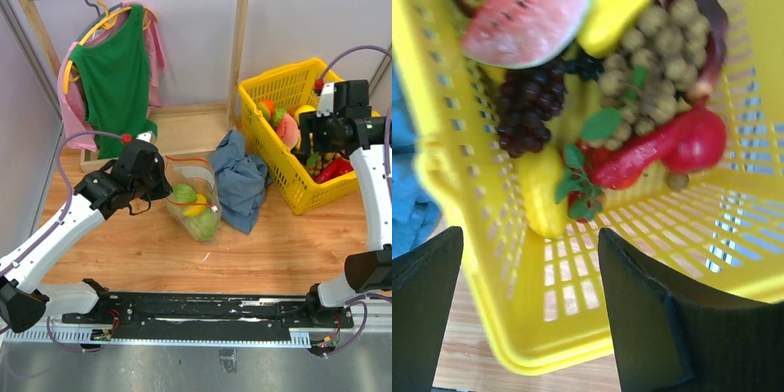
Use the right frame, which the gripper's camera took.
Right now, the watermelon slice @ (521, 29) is 21.2 centimeters from the gripper tips.
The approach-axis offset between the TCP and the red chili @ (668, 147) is 17.1 centimeters.
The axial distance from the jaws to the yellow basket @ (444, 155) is 5.1 centimeters.
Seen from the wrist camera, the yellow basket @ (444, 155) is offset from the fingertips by 4.9 centimeters left.
